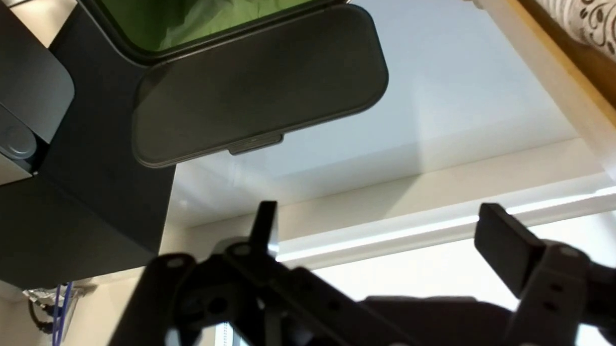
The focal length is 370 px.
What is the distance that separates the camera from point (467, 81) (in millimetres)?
689

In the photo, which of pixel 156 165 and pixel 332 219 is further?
pixel 332 219

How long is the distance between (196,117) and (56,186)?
144 millimetres

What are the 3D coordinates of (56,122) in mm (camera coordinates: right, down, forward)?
(-238, -48, 349)

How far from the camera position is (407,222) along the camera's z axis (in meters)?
0.880

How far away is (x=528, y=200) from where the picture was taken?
852 mm

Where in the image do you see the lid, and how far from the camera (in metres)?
[264,87], 0.316 metres

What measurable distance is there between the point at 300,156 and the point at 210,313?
71.3 centimetres

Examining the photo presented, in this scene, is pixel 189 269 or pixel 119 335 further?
pixel 189 269

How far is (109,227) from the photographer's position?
390mm

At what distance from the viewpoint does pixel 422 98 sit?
712 mm

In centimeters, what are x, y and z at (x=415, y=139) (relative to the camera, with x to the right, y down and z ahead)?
(23.2, -7.4, 80.3)

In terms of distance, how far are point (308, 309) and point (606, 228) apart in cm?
98.3

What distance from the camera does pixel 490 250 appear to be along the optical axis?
5.80 inches

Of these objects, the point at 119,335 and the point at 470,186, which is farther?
the point at 470,186

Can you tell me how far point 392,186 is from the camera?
90.6cm

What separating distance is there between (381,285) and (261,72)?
27.10 inches

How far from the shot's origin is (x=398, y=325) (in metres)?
0.085
